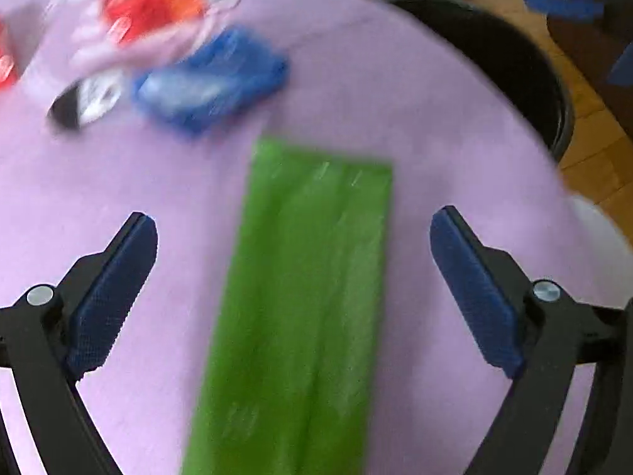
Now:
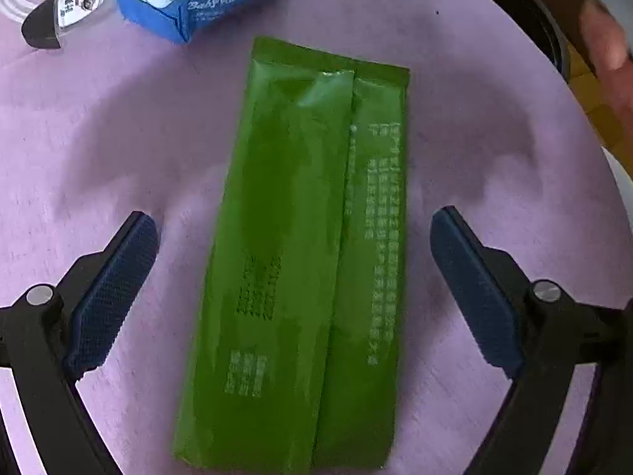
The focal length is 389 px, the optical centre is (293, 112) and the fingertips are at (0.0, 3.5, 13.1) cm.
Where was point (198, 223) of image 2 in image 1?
[204, 306]
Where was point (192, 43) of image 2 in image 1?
[202, 135]
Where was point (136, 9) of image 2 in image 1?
[151, 107]
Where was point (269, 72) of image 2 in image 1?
[268, 172]
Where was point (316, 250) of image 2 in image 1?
[304, 325]
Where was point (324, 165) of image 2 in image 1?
[313, 255]
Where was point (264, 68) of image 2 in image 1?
[264, 168]
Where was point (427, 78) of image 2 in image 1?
[412, 169]
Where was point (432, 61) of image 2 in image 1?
[418, 150]
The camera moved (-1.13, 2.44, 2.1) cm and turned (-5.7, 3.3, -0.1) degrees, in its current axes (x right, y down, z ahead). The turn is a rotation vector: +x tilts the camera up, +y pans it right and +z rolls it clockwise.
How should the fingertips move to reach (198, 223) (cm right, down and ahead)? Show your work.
In image 1: (204, 306)
Lens distortion: too large to triangulate
Depth ~ 12.0 cm
Right of the camera ~ -3.1 cm
Down from the camera ~ 3.6 cm
Offset = (right, down, depth) - fingertips = (-3.1, 3.6, 12.0) - (0.0, 3.5, 13.1) = (-3.1, 0.1, -1.1) cm
Between the fingers? maybe
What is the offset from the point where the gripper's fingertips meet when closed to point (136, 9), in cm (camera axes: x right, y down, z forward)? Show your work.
In image 1: (151, 107)
Lens distortion: too large to triangulate
Depth ~ 15.2 cm
Right of the camera ~ -6.7 cm
Down from the camera ~ -4.4 cm
Offset = (right, down, depth) - fingertips = (-6.7, -4.4, 15.2) - (0.0, 3.5, 13.1) = (-6.7, -7.9, 2.1) cm
Between the fingers? no
